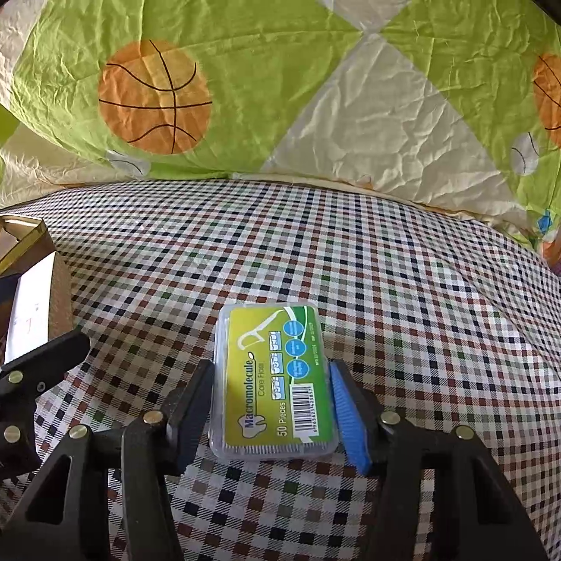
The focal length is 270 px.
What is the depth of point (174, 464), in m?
0.06
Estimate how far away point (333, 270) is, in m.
0.20
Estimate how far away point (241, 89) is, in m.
0.21
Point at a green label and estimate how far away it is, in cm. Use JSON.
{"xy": [277, 394], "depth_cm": 10.2}
